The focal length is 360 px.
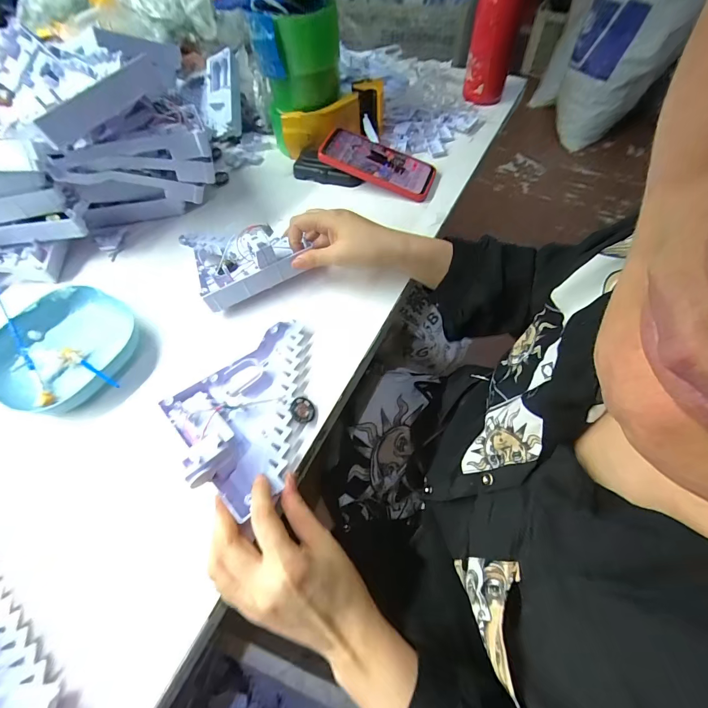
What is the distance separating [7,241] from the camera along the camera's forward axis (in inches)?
17.24

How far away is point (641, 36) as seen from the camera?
4.514 feet

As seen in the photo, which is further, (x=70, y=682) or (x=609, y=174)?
(x=609, y=174)

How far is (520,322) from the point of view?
43.7 centimetres

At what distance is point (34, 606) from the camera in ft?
0.92

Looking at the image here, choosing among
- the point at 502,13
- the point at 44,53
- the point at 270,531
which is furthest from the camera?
the point at 502,13

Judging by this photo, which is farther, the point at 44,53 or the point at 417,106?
the point at 417,106

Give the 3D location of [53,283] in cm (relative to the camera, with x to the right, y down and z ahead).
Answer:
(-38.8, -9.1, 46.1)

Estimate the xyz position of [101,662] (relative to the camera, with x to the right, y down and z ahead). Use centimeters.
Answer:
(-18.8, 23.0, 26.6)

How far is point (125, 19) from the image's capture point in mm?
619

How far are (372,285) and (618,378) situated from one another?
36.1 centimetres

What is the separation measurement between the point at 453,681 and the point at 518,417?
0.686ft

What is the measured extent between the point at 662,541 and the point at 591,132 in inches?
80.73

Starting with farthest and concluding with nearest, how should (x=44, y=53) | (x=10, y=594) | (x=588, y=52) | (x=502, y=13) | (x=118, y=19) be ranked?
1. (x=588, y=52)
2. (x=118, y=19)
3. (x=502, y=13)
4. (x=44, y=53)
5. (x=10, y=594)

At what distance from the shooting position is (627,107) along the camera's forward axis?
1573mm

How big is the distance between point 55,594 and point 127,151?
1.454ft

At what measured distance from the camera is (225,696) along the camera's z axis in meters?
0.65

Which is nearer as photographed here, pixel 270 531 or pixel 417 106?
pixel 270 531

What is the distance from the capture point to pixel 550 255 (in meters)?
0.40

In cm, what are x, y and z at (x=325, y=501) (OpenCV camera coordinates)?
(-4.1, 20.8, 50.2)

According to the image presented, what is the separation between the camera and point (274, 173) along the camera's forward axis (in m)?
0.55

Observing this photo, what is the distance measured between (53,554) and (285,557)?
0.22 meters

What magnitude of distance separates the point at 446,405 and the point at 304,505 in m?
0.23
